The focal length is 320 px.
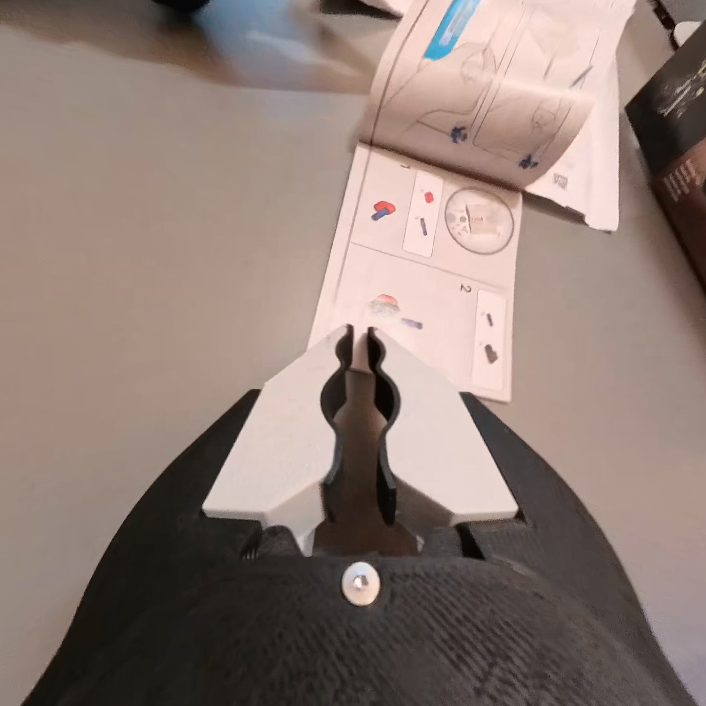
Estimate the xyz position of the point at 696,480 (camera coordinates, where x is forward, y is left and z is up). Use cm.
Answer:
(16.7, -18.4, -6.9)

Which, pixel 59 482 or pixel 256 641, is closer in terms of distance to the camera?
pixel 256 641

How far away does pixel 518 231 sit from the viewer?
19.5cm

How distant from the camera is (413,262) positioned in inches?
6.88

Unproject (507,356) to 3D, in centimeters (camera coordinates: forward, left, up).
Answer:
(16.8, -8.2, -0.2)

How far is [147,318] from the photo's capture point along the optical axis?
14.2 cm

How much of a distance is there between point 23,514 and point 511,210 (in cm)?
27.0

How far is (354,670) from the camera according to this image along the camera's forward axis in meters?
0.041

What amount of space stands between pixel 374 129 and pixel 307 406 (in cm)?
16.8

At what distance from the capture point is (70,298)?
138 mm

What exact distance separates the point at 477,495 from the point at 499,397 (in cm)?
10.7

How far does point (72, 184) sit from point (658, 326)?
32.4cm

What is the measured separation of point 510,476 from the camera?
69mm

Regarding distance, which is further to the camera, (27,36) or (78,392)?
(27,36)

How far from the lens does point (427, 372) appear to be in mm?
102

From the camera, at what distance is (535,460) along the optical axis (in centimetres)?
7.3

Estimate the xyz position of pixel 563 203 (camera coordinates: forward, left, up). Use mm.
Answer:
(200, -132, 93)

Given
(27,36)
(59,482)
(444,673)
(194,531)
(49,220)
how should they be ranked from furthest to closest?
(27,36), (49,220), (59,482), (194,531), (444,673)

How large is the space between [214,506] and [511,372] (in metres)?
0.151

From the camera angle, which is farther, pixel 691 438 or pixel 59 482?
pixel 691 438

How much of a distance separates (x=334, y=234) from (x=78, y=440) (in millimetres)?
142

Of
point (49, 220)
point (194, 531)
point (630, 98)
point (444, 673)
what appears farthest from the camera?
point (630, 98)

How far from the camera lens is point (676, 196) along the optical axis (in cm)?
21.6
